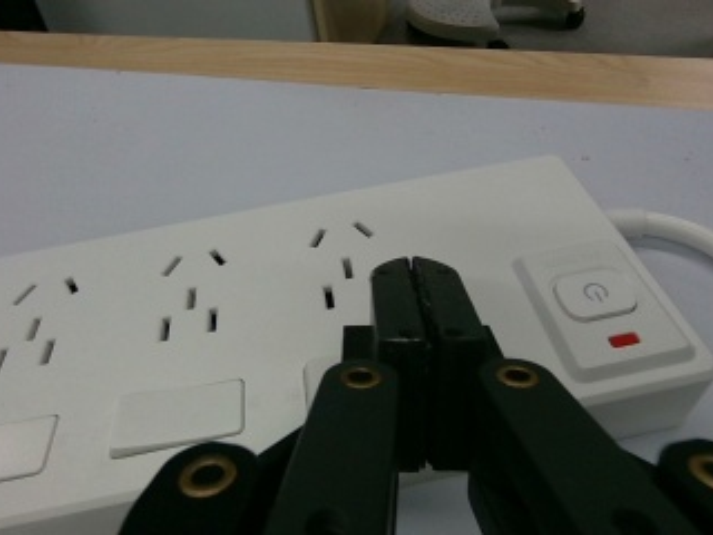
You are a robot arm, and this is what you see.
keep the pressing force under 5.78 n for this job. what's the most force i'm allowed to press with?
under 5.78 n
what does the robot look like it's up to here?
it seems to be reaching towards a white power strip, maybe to press one of its switches.
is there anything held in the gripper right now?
no, the jaws are closed and don't seem to be holding anything.
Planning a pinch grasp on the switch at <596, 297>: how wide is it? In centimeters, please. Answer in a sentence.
The true width of the switch at <596, 297> is 1.9 cm.
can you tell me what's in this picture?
a black gripper is over a white power strip with sockets, switches and a power button, on a pale table with a wooden edge.
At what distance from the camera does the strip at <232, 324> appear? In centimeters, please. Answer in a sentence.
Along the camera's viewing axis, the strip at <232, 324> is 12.6 cm out.
